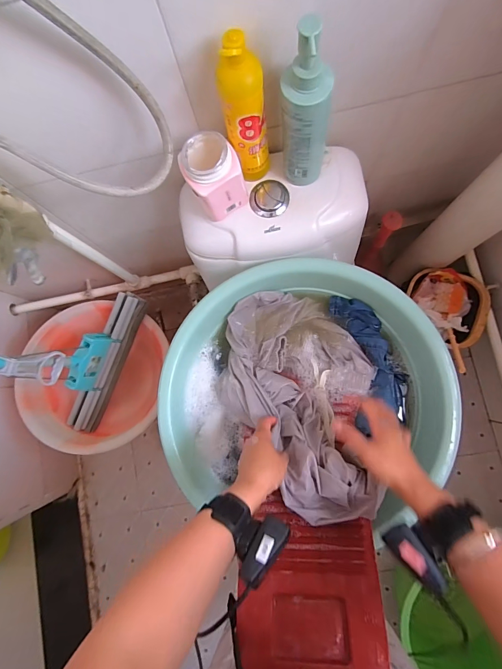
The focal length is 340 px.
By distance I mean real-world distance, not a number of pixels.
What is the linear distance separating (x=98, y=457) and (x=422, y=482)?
1121mm

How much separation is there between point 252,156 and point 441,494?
0.524m

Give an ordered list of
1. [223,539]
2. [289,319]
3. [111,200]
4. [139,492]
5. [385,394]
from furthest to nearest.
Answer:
[139,492], [111,200], [289,319], [385,394], [223,539]

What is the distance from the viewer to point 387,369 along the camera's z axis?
62.0 centimetres

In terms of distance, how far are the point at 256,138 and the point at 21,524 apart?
5.462 feet

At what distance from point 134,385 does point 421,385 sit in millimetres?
726

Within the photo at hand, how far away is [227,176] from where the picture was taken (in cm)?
49.9

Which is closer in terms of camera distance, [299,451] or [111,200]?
[299,451]

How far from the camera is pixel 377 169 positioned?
74.3 centimetres

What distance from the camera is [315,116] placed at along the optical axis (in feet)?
1.431

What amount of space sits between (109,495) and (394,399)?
1.024m

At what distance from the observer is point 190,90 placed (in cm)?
45.5

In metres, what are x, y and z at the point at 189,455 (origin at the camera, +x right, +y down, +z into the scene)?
(-0.107, 0.212, 0.602)

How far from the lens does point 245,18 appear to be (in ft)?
1.286

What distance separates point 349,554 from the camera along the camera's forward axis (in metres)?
0.488

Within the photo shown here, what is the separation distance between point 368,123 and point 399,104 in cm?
5.1

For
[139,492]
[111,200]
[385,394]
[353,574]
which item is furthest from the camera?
[139,492]

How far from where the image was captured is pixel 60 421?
910mm

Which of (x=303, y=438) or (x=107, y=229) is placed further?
(x=107, y=229)

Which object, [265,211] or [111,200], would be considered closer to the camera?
[265,211]

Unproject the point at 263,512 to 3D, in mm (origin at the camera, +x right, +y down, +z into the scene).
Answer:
(19, 273, 529)

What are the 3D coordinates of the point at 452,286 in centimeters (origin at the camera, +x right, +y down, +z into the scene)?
(53.5, -12.8, 91.3)

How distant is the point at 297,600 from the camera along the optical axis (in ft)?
1.563
